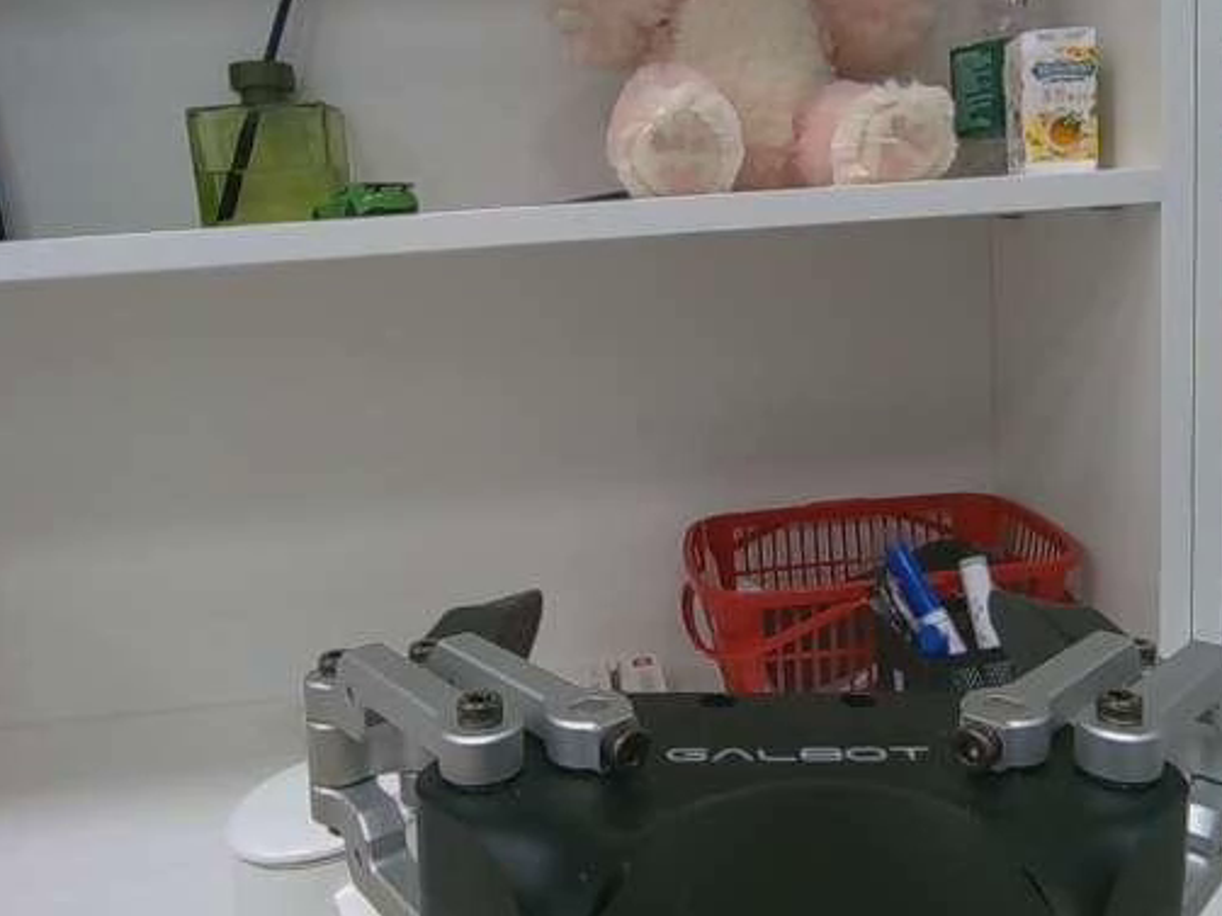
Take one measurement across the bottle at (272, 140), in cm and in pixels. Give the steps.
Physical size ≈ 9.9 cm
Edge pixels: (191, 147), (346, 135)
Size in pixels = √((346 - 191)² + (147 - 135)²) = 155 px
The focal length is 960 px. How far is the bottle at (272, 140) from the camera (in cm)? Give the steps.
Distance = focal length · physical size / size in pixels = 960 · 9.9 / 155 = 61.3 cm
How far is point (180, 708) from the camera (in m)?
0.721
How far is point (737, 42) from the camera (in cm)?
57.4
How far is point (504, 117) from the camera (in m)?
0.684
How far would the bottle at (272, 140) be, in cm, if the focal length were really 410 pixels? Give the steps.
Distance = focal length · physical size / size in pixels = 410 · 9.9 / 155 = 26.2 cm
